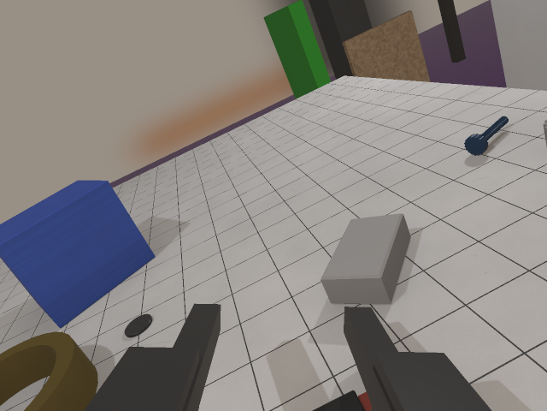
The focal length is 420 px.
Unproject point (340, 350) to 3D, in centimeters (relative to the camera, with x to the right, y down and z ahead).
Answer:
(2.9, 6.3, 18.3)

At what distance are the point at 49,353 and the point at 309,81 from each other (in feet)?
6.681

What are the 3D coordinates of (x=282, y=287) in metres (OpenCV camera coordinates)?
(0.005, 0.047, 0.242)

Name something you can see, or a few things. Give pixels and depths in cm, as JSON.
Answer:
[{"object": "box", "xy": [73, 248], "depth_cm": 31.4}, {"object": "bolt", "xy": [479, 141], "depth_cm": 27.6}, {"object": "coin", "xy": [138, 325], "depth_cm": 26.6}, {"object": "block", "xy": [367, 261], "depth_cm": 20.0}]

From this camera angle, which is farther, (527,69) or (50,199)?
(527,69)

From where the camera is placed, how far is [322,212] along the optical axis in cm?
30.3

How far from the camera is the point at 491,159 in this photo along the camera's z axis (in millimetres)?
272

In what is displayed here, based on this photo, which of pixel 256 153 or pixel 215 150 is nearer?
pixel 256 153

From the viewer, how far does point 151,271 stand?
1.096 feet

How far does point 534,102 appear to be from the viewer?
320 mm

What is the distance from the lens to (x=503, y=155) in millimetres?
270

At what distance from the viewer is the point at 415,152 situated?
328 millimetres

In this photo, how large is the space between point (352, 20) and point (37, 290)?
8.012 ft

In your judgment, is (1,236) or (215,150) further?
(215,150)

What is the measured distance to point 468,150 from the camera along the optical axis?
286 millimetres

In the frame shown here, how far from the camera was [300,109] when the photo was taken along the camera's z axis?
2.048 feet

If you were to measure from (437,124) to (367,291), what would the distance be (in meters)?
0.220

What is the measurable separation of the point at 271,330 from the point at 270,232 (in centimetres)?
10.6
